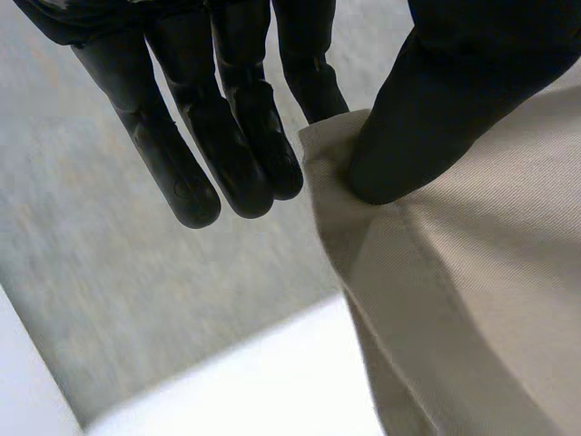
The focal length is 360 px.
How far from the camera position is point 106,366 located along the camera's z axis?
0.674 metres

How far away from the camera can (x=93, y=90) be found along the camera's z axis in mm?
630

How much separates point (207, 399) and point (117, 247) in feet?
1.069

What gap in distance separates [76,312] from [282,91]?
576 mm

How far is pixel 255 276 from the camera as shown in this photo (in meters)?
0.729

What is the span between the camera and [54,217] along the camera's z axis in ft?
2.073

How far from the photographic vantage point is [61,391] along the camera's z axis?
2.087 ft

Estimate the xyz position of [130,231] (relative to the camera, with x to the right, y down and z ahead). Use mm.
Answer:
(-302, 19, 665)

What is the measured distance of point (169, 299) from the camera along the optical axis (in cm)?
69.2

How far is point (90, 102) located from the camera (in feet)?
2.070

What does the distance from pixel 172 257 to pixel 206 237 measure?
75 mm

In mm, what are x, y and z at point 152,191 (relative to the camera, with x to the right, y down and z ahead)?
(-260, -56, 669)

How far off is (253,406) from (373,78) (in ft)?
2.170

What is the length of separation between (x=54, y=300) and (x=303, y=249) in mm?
478

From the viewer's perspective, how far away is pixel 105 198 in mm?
650

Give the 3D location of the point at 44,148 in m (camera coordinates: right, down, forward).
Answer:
(-0.434, -0.127, 0.619)

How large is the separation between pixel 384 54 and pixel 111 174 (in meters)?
0.607

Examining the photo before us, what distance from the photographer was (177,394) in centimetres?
56.7
